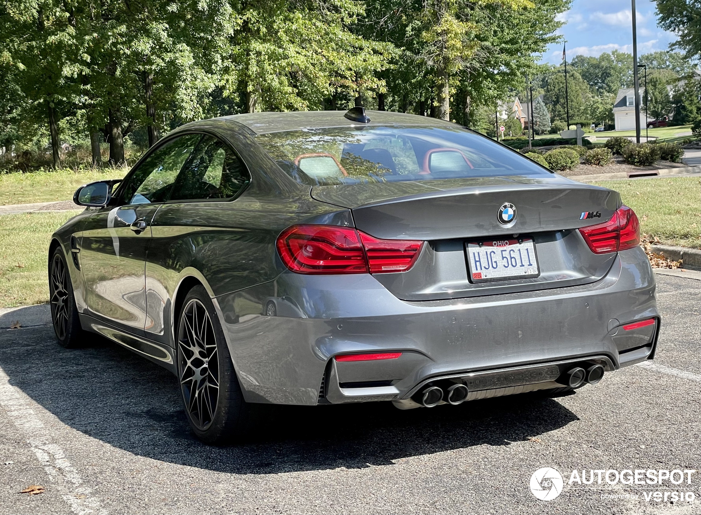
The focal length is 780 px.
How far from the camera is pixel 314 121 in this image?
4426 mm

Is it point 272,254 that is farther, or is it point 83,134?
point 83,134

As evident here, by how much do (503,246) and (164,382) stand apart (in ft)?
8.89

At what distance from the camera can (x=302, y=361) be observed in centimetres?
319

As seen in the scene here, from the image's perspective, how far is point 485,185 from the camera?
337cm

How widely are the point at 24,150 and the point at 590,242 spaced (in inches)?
1608

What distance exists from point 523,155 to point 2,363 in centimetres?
400

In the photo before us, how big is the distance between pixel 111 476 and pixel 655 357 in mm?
3564

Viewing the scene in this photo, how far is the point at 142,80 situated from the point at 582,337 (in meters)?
37.3

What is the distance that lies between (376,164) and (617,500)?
1850 millimetres

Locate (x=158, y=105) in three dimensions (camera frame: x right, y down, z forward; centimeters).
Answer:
(-930, -738, 3788)

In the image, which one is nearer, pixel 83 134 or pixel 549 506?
pixel 549 506

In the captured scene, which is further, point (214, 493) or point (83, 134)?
point (83, 134)

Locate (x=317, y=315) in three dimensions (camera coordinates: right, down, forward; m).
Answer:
(-0.13, 0.23, 3.11)

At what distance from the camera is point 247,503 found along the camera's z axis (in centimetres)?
307

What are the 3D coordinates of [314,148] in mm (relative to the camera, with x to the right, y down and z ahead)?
(-179, -546, 3920)

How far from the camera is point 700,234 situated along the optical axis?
9.49 meters

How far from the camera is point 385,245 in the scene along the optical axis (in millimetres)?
3143

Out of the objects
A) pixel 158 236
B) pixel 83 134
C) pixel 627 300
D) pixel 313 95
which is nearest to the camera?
pixel 627 300

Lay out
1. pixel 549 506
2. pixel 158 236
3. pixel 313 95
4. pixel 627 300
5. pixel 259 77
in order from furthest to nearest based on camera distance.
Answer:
pixel 313 95 > pixel 259 77 > pixel 158 236 > pixel 627 300 > pixel 549 506

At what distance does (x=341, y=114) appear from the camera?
15.5ft

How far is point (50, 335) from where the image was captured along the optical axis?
668 cm

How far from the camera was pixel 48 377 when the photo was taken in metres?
5.26
